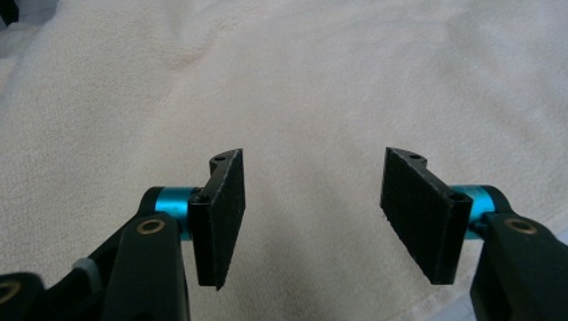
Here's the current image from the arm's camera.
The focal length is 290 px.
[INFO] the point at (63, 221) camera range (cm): 13.8
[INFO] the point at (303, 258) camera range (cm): 12.3
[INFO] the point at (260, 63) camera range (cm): 20.0
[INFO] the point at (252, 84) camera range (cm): 18.8
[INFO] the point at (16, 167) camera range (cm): 15.8
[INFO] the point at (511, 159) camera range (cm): 14.7
